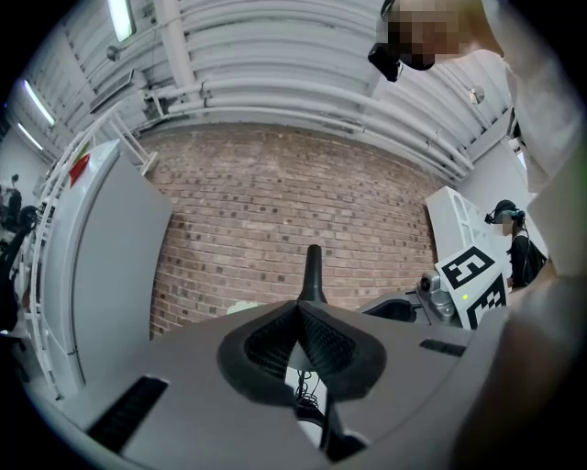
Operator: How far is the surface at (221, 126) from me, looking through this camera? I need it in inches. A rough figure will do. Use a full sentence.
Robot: The depth of the surface at (221, 126) is 43 inches.
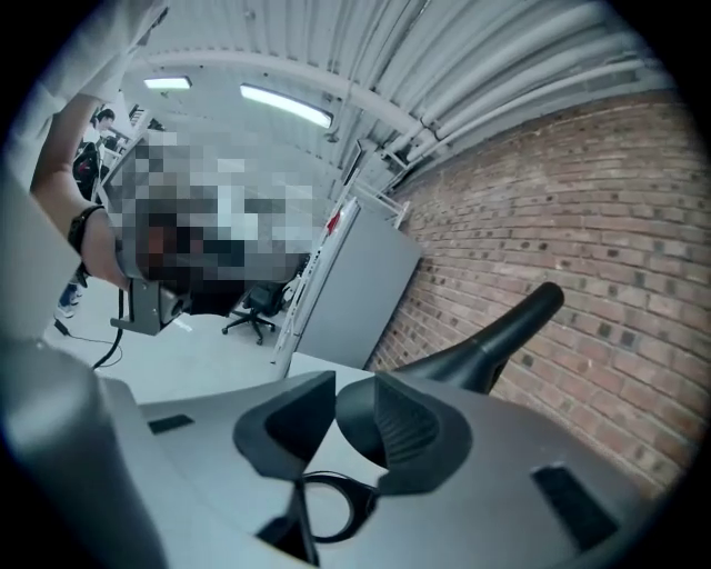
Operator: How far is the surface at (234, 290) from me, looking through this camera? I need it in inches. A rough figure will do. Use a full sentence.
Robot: The depth of the surface at (234, 290) is 5 inches.
